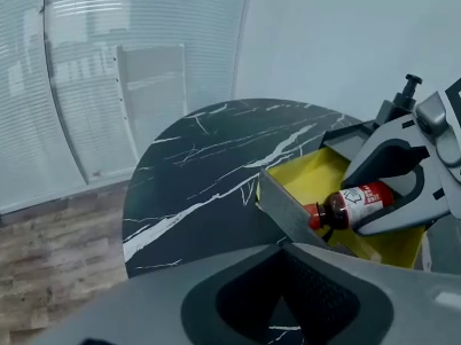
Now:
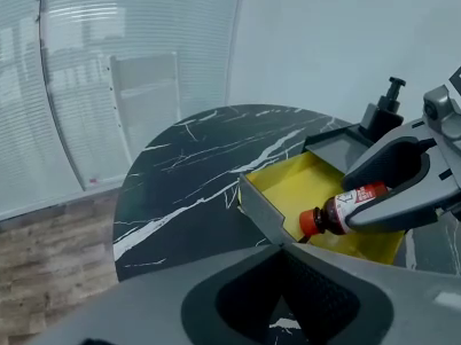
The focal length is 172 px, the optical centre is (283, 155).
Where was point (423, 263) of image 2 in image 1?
[438, 262]
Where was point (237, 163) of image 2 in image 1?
[252, 157]
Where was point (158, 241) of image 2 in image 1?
[173, 239]
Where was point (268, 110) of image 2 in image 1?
[279, 105]
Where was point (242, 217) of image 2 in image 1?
[260, 214]
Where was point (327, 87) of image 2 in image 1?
[336, 83]
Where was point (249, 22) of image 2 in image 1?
[257, 15]
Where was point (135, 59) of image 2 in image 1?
[143, 50]
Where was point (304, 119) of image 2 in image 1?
[315, 115]
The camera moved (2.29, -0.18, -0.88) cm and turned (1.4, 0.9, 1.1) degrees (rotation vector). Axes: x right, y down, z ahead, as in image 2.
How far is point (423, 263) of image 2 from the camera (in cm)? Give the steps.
In image 1: (438, 262)
Lens distortion: too large to triangulate
Depth ~ 19.9 cm
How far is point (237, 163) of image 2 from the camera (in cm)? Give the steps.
In image 1: (252, 157)
Lens distortion: small
With the camera's turn undone = (252, 157) rotated by (-1.4, -0.9, -1.1) degrees = (249, 162)
Parallax in x = 249 - 237 = 12 px
Pixels from centre = 249 - 283 = -34 px
Depth = (focal length * move right - pixels from centre * move ahead) / parallax = (172 * 2.29 - (-34) * (-0.88)) / 12 = (393.88 - 29.92) / 12 = 363.96 / 12 = 30.3 cm
